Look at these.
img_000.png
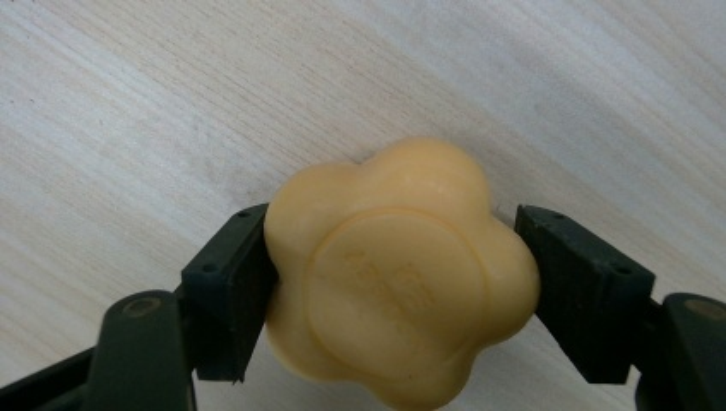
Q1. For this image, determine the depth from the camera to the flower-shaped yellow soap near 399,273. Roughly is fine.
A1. 7 centimetres from the camera.

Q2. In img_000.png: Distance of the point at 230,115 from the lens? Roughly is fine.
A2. The point at 230,115 sits about 11 centimetres away.

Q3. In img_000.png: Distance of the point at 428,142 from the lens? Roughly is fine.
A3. That's 8 centimetres.

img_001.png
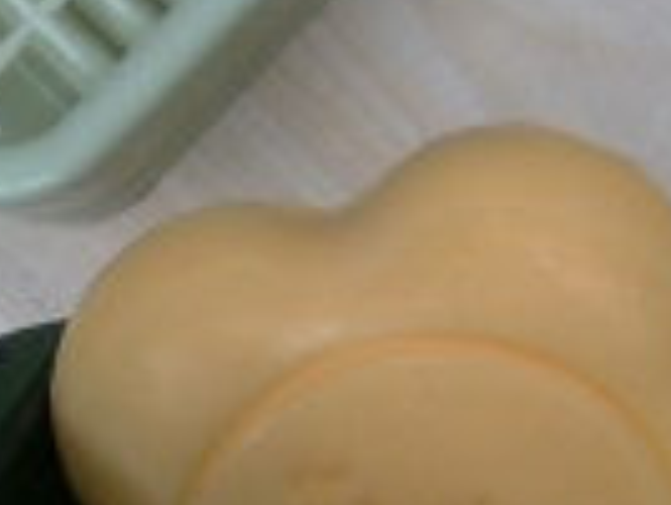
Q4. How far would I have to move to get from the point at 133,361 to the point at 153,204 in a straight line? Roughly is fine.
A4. roughly 11 centimetres

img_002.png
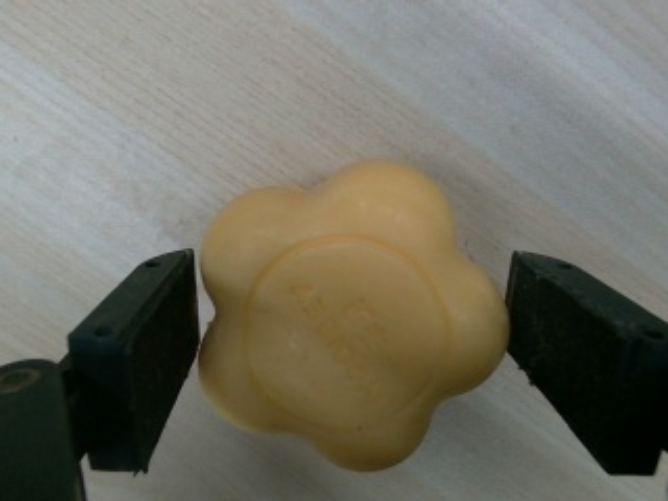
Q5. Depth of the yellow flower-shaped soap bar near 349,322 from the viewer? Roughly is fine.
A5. Roughly 8 centimetres.

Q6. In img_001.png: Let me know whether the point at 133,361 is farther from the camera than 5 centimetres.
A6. Yes.

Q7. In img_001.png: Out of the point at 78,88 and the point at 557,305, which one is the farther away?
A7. The more distant is the point at 78,88.

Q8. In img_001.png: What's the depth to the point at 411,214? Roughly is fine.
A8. It's 8 centimetres away.

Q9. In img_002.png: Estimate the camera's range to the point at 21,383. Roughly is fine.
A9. It's roughly 6 centimetres from the lens.

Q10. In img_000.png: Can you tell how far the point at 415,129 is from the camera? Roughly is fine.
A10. Its depth is about 11 centimetres.

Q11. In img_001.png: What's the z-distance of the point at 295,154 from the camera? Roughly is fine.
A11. 18 centimetres.

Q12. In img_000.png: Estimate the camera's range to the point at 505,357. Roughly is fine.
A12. 12 centimetres or so.

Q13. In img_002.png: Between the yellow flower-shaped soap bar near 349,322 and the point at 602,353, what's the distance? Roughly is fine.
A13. Estimated: 4 centimetres.

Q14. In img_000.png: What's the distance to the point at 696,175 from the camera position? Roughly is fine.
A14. The camera is 11 centimetres from the point at 696,175.

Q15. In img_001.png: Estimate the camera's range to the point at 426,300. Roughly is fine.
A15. I'd estimate 7 centimetres.

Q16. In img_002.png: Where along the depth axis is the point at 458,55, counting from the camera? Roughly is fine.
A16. I'd say 11 centimetres.

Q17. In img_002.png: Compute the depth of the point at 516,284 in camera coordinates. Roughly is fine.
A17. Close to 9 centimetres.

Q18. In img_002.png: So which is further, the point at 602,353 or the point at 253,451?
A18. The point at 253,451, I'd say.

